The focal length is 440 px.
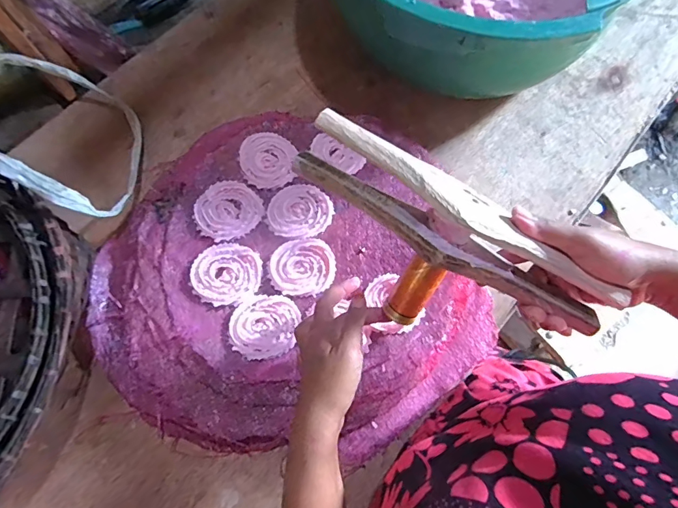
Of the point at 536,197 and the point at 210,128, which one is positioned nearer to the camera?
the point at 536,197

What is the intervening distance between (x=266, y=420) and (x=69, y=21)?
0.630 metres

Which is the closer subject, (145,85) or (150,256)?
(150,256)

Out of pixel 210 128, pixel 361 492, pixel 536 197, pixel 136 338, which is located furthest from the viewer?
pixel 210 128

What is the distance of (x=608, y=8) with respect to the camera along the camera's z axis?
1.372ft

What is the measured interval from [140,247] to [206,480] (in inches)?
10.65

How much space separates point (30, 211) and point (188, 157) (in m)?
0.178

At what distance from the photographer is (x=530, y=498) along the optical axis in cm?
23.9

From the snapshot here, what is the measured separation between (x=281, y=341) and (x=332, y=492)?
0.587 ft

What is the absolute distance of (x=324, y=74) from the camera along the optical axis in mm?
643

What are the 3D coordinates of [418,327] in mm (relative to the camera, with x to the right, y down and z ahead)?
(89, 82, 485)

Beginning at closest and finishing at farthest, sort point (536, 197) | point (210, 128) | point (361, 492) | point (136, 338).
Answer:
point (361, 492) → point (136, 338) → point (536, 197) → point (210, 128)

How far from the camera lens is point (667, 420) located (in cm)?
23.1

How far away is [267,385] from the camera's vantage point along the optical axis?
475mm

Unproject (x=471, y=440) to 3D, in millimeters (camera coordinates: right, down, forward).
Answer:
(98, 138, 317)

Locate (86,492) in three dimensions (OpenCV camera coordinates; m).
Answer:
(-0.253, 0.241, 0.472)

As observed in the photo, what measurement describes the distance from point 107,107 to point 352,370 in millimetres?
529

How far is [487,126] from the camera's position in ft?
2.009

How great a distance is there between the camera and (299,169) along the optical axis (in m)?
0.383

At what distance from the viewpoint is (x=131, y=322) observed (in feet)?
1.684

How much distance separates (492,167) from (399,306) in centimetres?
28.2

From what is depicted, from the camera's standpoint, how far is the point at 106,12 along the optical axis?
791mm
